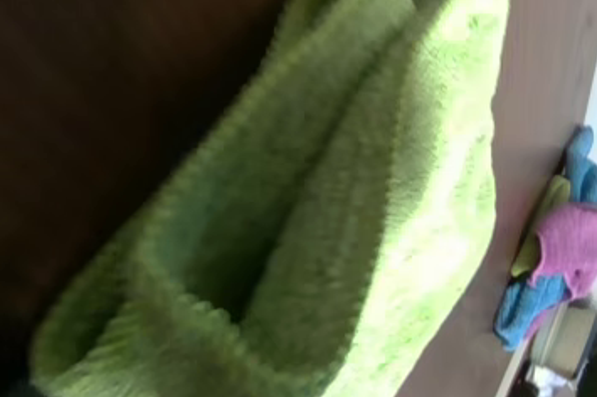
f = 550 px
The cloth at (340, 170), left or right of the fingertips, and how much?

0.006 meters right

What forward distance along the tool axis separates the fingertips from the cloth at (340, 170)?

0.016 meters

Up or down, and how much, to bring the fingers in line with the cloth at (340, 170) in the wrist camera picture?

0.032 meters up

